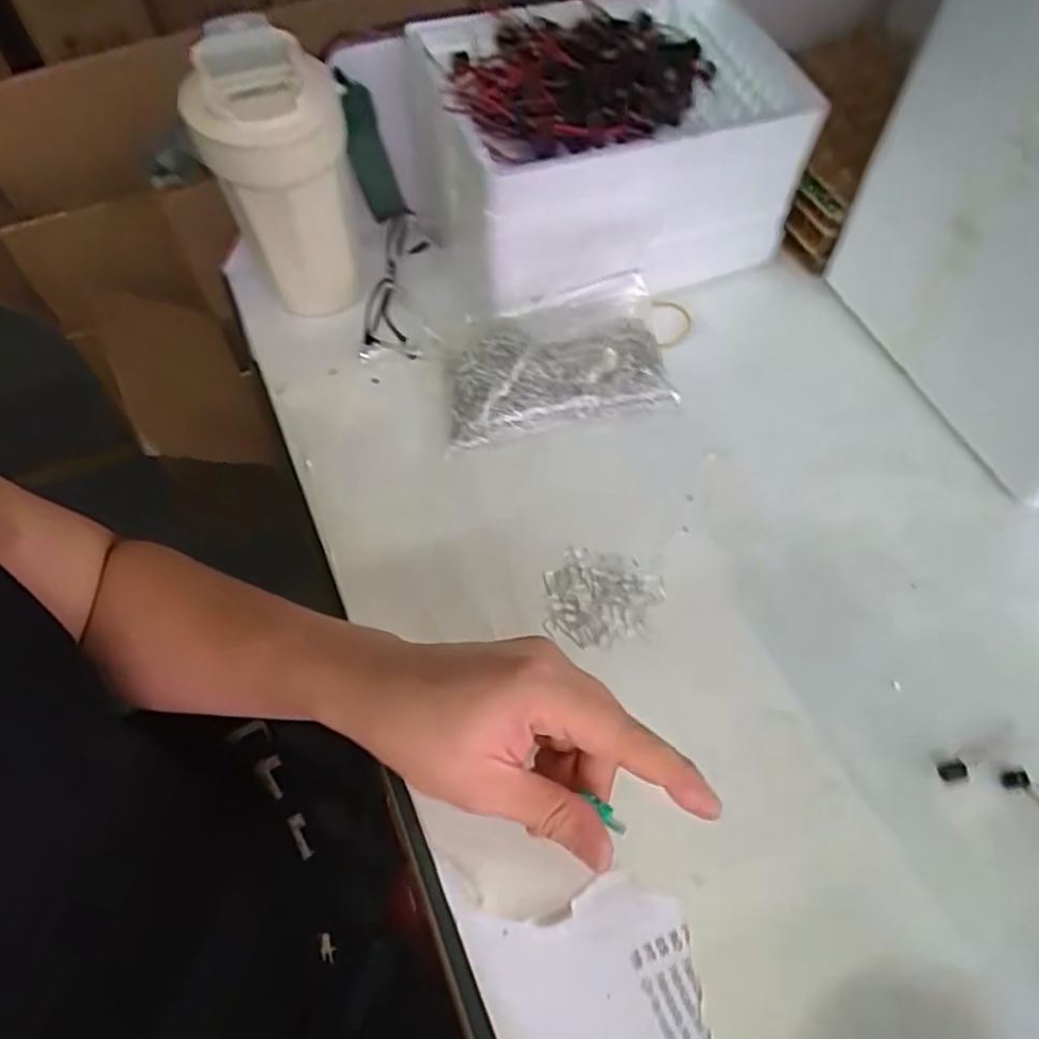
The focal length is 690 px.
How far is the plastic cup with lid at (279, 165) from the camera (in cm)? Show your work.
Edge pixels: (213, 20), (353, 302)
Actual size ≈ 20.4 cm
Size in the image = √((353 - 213)² + (302 - 20)²) = 315 px
Depth = focal length · actual size / size in the image = 690 · 20.4 / 315 = 44.7 cm
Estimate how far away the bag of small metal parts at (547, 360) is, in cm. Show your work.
Edge pixels: (446, 384), (657, 339)
Actual size ≈ 14.8 cm
Size in the image = √((657 - 446)² + (384 - 339)²) = 216 px
Depth = focal length · actual size / size in the image = 690 · 14.8 / 216 = 47.3 cm
